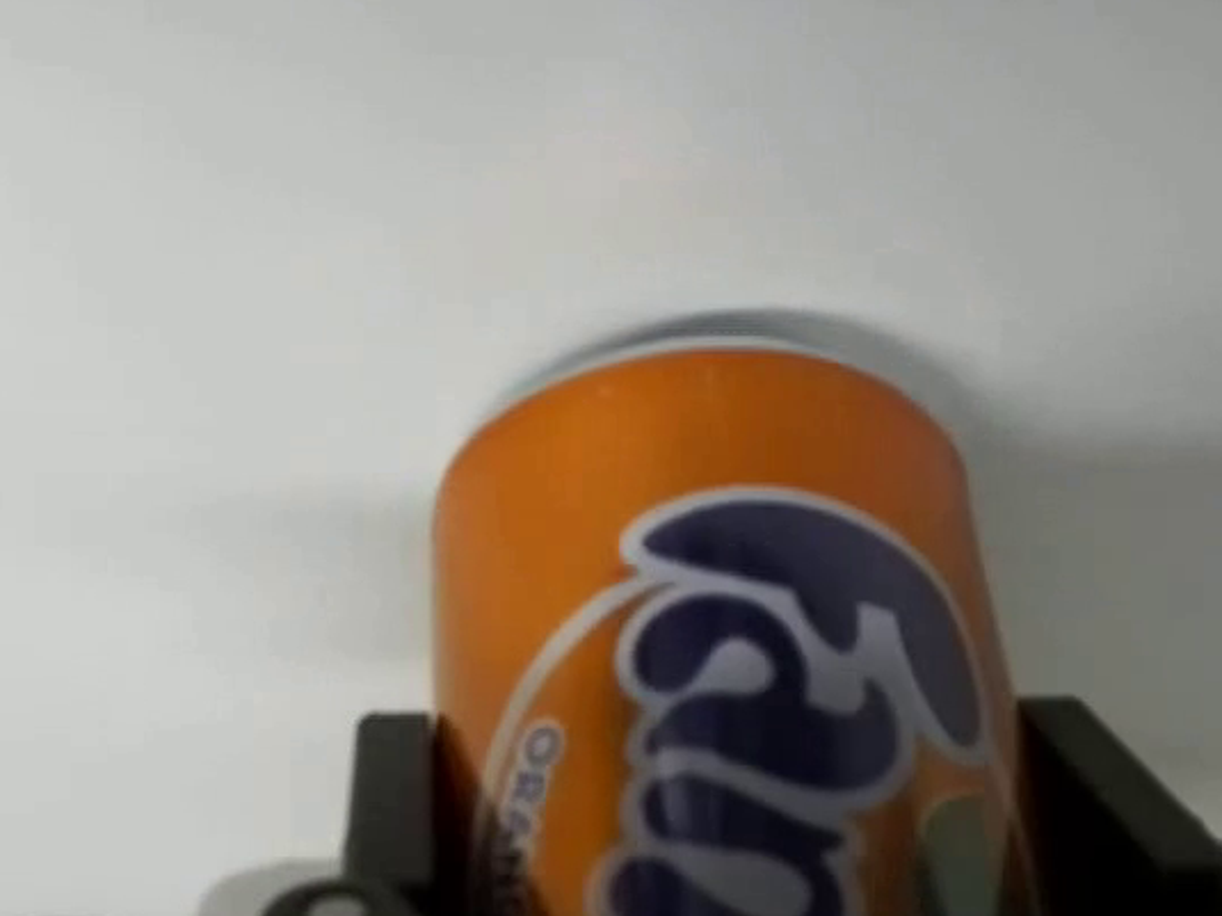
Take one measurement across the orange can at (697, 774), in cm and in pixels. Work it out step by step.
Actual size ~ 4.9 cm
Edges: (469, 816), (1015, 717)
Apparent size = sqrt((1015 - 469)**2 + (816 - 717)**2) = 555 px
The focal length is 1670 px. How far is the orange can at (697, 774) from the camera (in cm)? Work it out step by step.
Depth = focal length * actual size / apparent size = 1670 * 4.9 / 555 = 14.7 cm
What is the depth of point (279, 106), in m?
0.15
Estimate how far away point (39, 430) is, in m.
0.19
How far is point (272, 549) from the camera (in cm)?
20.4
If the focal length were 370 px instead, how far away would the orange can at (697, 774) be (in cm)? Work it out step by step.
Depth = focal length * actual size / apparent size = 370 * 4.9 / 555 = 3.3 cm
